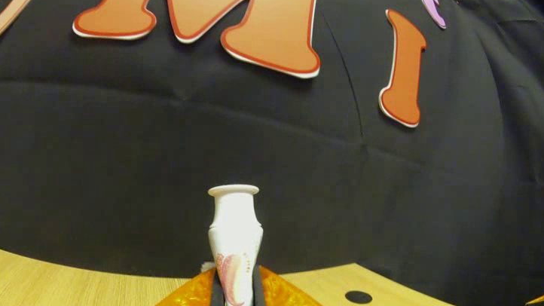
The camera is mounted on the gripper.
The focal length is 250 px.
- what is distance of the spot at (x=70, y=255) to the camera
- 23 centimetres.
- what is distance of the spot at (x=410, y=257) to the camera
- 56 centimetres.
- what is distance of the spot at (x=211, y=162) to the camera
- 31 centimetres.
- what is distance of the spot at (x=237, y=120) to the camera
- 32 centimetres.
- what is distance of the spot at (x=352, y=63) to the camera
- 40 centimetres.
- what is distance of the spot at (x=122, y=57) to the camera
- 25 centimetres.
